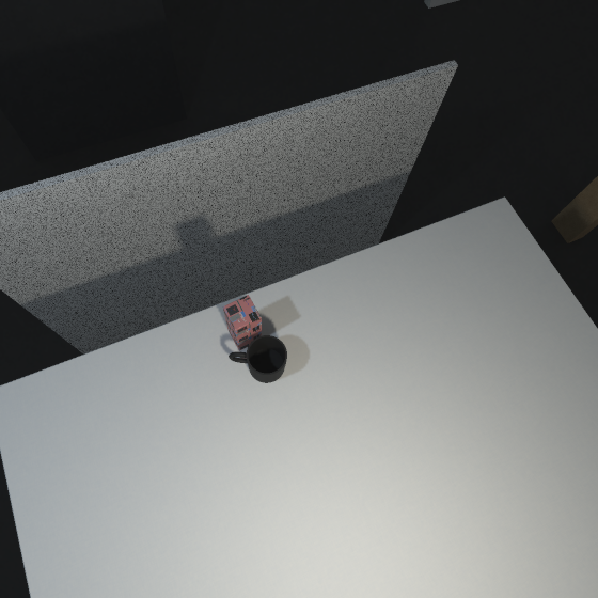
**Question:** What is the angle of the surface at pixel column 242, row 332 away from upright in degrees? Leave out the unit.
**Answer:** 1

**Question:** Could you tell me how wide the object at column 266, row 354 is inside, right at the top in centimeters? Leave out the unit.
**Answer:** 7.5

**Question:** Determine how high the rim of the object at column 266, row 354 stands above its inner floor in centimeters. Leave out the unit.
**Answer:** 7.6

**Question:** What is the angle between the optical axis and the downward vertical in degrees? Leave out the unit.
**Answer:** 23

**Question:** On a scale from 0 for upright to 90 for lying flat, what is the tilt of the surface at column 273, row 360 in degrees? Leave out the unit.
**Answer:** 89

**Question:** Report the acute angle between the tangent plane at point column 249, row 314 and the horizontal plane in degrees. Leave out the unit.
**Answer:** 1

